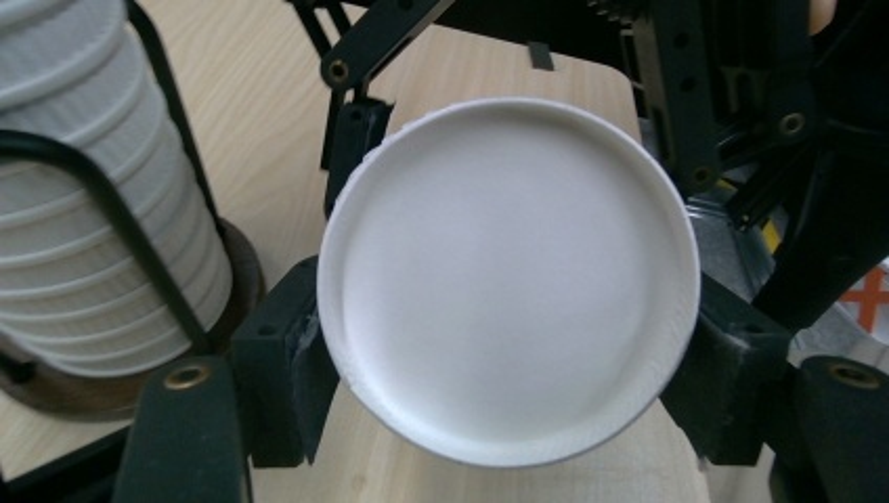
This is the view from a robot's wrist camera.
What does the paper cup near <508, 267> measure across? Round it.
~6 centimetres.

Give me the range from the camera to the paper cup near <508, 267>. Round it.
~7 centimetres.

